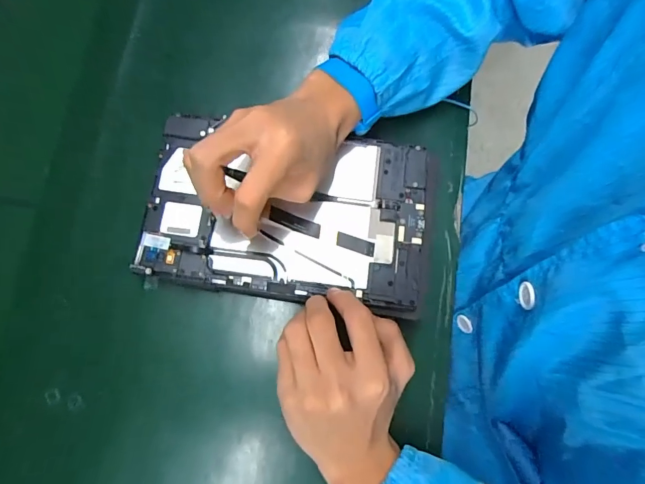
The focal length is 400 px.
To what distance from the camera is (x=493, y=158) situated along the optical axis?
110.5 centimetres

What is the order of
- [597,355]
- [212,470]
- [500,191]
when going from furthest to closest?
[500,191] > [212,470] > [597,355]

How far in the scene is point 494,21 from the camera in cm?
33.9

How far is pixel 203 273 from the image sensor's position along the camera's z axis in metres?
0.336

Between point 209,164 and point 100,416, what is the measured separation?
0.244m

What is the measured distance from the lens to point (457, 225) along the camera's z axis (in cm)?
38.5

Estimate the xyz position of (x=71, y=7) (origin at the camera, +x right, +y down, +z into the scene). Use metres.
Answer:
(-0.542, -0.506, 0.863)

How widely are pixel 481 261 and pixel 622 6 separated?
210 mm

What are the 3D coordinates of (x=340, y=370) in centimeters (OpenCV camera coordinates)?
(1.2, 8.6, 26.7)

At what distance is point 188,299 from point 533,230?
0.306 m

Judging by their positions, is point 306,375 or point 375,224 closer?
point 306,375

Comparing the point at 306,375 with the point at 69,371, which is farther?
the point at 69,371

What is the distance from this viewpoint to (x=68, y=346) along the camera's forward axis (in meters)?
0.350

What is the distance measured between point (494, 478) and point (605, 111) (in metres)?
0.403

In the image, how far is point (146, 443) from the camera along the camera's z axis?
1.121 feet

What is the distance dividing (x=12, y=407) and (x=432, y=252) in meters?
0.368

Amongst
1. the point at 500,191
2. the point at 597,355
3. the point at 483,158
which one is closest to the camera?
the point at 597,355

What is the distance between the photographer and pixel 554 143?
297 mm

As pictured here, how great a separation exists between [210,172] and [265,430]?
9.05 inches

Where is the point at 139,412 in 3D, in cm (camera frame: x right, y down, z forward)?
(-15.9, 14.8, 34.8)

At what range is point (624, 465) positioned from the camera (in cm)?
23.3

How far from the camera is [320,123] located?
0.316m

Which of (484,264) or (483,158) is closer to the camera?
(484,264)
